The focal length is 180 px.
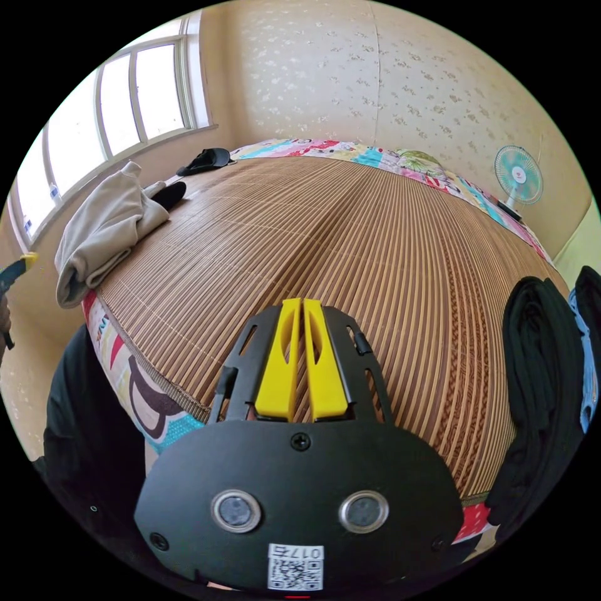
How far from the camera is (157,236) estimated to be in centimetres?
28.9

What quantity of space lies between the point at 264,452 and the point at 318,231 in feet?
0.908

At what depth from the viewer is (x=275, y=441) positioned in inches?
1.71

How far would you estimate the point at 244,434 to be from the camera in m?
0.045

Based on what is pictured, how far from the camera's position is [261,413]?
2.27 inches

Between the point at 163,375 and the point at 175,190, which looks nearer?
the point at 163,375

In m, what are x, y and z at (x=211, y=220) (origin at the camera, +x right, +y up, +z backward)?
(-0.180, 0.175, -0.306)

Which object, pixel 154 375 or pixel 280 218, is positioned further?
pixel 280 218

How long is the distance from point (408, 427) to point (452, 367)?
87 millimetres

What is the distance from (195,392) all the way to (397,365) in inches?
7.37

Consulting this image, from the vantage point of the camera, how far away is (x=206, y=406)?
0.413 feet

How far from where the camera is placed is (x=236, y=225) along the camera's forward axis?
28.3cm

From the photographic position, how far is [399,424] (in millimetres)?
116

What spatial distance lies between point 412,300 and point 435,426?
5.54 inches

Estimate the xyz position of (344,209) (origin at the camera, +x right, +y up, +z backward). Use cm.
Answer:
(8.8, 19.3, -31.4)

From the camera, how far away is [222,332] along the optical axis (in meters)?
0.166

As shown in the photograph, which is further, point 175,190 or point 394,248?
point 175,190

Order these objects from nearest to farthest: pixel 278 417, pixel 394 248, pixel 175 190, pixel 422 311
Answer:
1. pixel 278 417
2. pixel 422 311
3. pixel 394 248
4. pixel 175 190

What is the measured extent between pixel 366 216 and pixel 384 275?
0.534 ft

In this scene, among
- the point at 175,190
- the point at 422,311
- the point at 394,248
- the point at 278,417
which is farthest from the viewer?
the point at 175,190

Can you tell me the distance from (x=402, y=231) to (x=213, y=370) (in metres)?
0.359

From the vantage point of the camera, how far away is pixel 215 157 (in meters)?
0.717

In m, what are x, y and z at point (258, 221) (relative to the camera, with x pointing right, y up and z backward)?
(-0.074, 0.151, -0.287)
